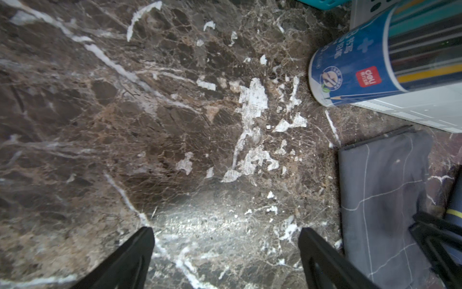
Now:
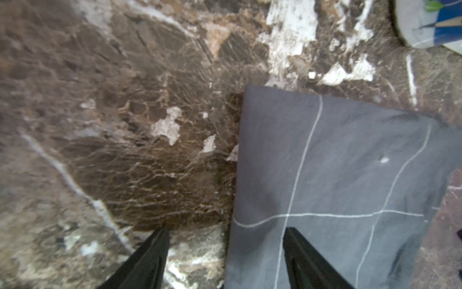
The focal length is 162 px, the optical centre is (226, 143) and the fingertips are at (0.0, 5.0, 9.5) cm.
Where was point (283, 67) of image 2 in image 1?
[251, 124]
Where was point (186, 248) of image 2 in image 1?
[196, 246]
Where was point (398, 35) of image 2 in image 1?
[316, 100]
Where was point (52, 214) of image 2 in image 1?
[114, 224]
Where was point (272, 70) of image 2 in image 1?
[244, 126]
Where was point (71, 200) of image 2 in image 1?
[126, 214]
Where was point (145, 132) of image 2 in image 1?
[172, 167]
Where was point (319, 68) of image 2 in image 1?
[272, 123]
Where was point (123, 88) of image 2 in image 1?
[161, 144]
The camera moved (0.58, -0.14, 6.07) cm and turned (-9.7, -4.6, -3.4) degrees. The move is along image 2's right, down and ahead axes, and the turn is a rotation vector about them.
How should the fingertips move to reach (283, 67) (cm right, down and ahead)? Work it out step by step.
Match in image 1: (251, 124)
Lens distortion: small, but non-square pixels can throw off triangulation
Depth by eye ≈ 9.6 cm
Right of the camera ≈ 3.4 cm
Down from the camera ≈ -4.2 cm
From the fingertips = (right, down, depth) − fingertips = (3.4, -4.2, 9.6) − (0.0, 5.0, 9.5) = (3.4, -9.2, 0.1) cm
Between the fingers? no
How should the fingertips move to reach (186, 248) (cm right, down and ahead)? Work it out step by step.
Match in image 1: (196, 246)
Lens distortion: small
With the camera's turn undone = (196, 246) rotated by (9.7, 4.6, 3.4) degrees = (207, 209)
Parallax in y = 209 − 248 = -39 px
Pixels from centre = 209 − 143 = 66 px
Depth = (focal length × move down − pixels from centre × move ahead) / parallax = (162 × (-0.14) − 66 × 6.07) / (-39) = (-22.68 − 400.62) / (-39) = -423.3 / (-39) = 10.9 cm
Right of the camera ≈ -2.7 cm
Down from the camera ≈ 6.6 cm
From the fingertips = (right, down, depth) − fingertips = (-2.7, 6.6, 10.9) − (0.0, 5.0, 9.5) = (-2.7, 1.6, 1.4) cm
Between the fingers? no
